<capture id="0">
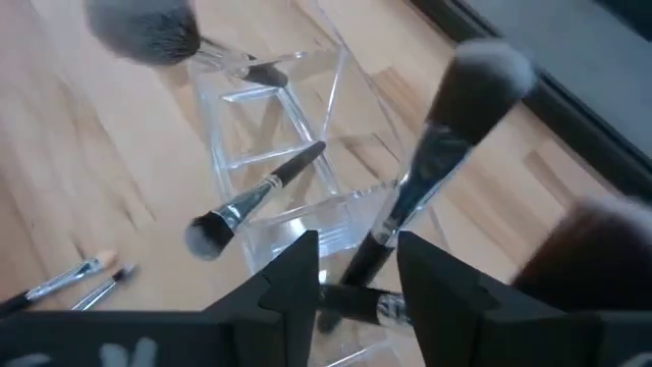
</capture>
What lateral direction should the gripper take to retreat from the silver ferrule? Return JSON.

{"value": "right"}

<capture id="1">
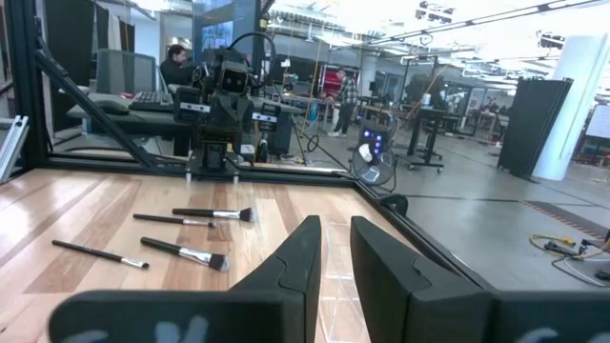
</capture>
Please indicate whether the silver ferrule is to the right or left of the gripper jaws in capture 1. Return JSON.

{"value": "left"}

